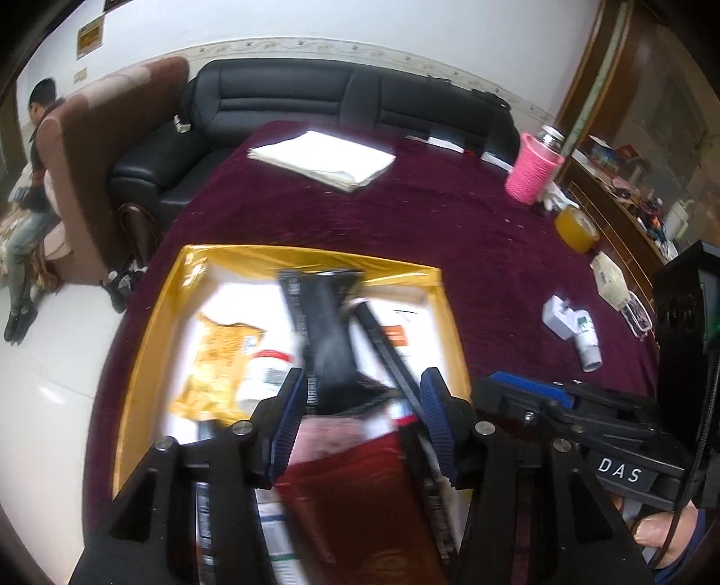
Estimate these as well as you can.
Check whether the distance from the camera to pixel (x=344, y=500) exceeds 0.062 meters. yes
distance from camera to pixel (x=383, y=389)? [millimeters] around 178 millimeters
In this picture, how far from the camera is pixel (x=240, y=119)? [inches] around 39 inches
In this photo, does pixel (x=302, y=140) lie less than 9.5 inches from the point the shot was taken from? no
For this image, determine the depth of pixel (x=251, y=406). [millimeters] around 136 millimeters
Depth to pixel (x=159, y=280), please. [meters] around 0.21 meters
